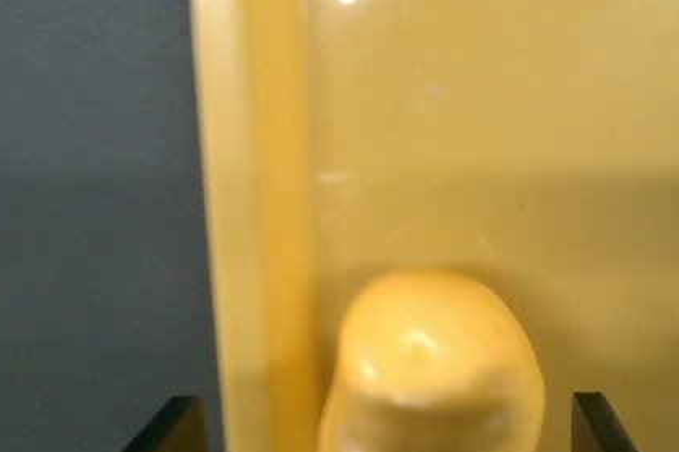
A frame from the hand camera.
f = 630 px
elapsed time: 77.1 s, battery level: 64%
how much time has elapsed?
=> 77.1 s have elapsed.
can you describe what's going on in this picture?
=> a shiny, rounded yellow-orange object sits on a yellow surface with a raised edge, near the bottom of the view. to the left is a plain dark grey area, and the dark tips of a gripper show at the bottom on either side of the object. the image is a bit blurry.
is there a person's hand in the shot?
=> no, there isn't
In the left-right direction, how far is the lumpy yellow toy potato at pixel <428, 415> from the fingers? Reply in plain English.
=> Laterally, the lumpy yellow toy potato at pixel <428, 415> lies away from the gripper tips by 1.0 cm right.
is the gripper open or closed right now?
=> it's open
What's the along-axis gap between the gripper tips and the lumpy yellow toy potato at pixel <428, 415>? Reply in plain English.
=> The axial distance from the jaws to the lumpy yellow toy potato at pixel <428, 415> is 1.9 cm.
